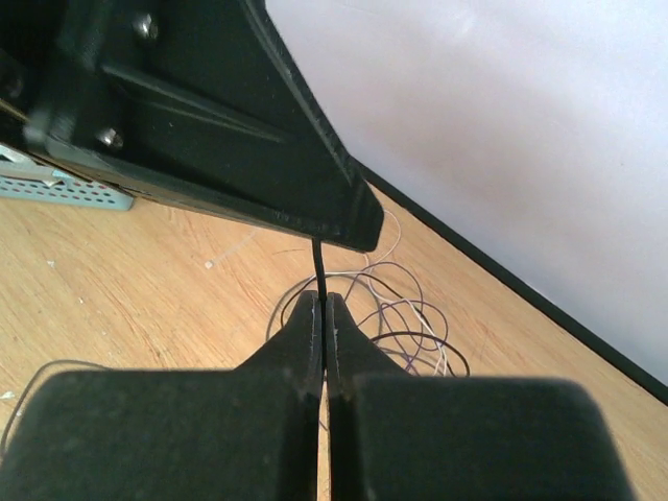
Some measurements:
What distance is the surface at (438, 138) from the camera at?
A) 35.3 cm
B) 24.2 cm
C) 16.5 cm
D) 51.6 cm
D)
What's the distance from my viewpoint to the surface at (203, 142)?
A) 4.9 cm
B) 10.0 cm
B)
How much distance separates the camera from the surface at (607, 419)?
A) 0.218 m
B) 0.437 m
B)
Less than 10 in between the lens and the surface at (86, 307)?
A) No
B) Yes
A)
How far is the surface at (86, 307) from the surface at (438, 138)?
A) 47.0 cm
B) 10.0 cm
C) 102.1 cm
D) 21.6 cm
A)
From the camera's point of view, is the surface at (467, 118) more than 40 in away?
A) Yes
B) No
B)
